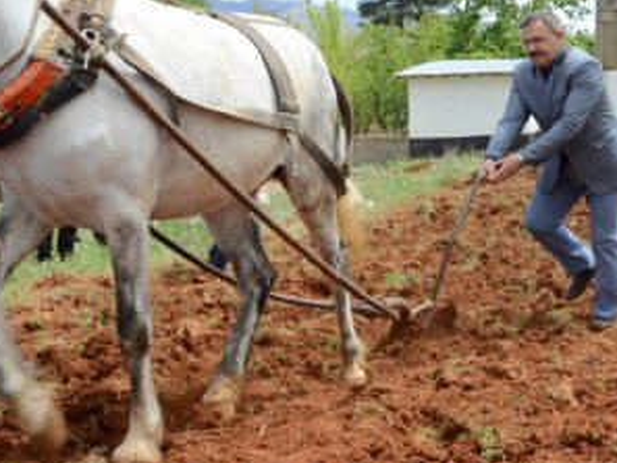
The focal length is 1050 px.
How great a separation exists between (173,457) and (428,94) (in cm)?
1968

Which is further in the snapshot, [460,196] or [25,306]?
[460,196]

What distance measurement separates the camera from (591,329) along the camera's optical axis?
5815mm

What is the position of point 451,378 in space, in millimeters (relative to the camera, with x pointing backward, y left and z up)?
(-4731, -644, -661)

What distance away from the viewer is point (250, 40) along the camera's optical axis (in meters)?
4.64

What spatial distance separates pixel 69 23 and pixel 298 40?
5.97 ft

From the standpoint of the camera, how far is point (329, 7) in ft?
118

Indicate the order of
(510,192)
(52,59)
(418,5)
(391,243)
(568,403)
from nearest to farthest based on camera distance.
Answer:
(52,59) → (568,403) → (391,243) → (510,192) → (418,5)

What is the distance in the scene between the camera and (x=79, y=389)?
195 inches

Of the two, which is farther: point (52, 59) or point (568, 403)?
point (568, 403)

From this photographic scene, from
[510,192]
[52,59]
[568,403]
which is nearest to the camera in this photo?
[52,59]

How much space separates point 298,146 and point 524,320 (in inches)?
76.0

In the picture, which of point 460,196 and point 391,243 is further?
point 460,196

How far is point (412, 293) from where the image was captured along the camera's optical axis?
6.96 m

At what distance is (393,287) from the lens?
280 inches

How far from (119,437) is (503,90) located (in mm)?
19017

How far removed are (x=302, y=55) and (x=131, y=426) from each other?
205 centimetres

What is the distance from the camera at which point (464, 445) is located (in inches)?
155

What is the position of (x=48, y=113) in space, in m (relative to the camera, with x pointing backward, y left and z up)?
(-3.56, 0.87, 0.40)

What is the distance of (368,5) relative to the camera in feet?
180

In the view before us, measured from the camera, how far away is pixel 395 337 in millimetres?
5821

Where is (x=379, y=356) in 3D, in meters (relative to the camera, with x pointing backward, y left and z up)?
(-5.57, -0.37, -0.66)

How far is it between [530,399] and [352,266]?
5.41 feet
